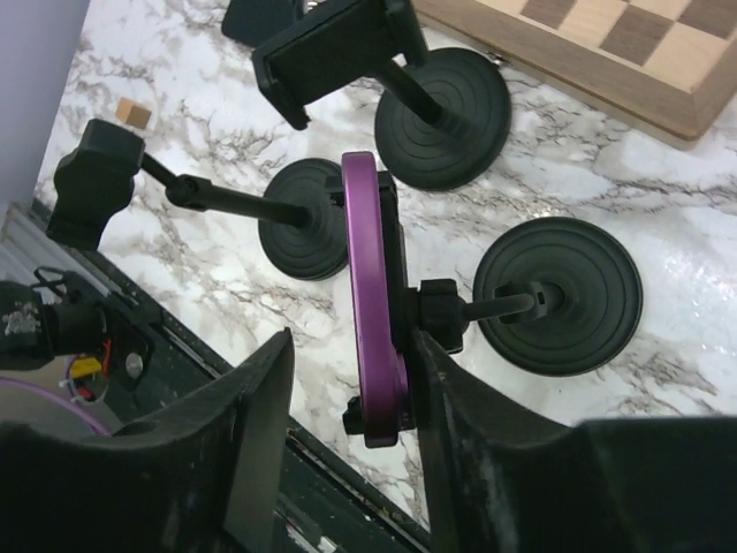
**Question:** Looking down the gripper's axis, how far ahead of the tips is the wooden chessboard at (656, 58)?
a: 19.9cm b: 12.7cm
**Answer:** a

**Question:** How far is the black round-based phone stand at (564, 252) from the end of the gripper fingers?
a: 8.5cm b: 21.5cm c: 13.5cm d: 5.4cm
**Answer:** b

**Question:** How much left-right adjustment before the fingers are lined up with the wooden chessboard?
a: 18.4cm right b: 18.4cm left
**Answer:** a

